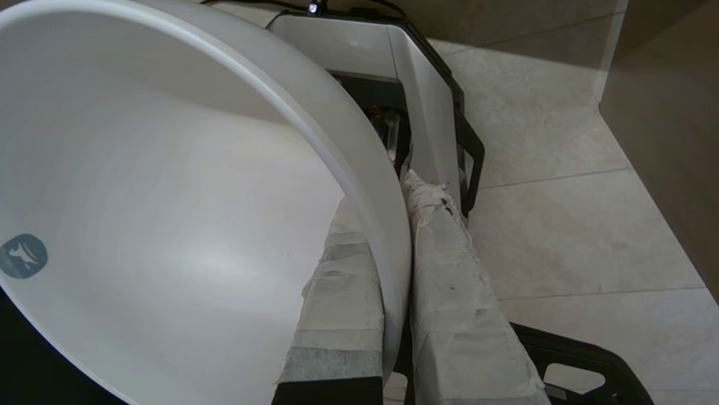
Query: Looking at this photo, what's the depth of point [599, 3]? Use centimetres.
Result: 95.4
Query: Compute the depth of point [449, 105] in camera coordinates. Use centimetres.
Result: 88.9
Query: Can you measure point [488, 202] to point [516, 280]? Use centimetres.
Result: 24.5
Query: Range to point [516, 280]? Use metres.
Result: 1.270
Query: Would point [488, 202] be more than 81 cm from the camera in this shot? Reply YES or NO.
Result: YES
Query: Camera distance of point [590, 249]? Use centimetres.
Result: 117.4
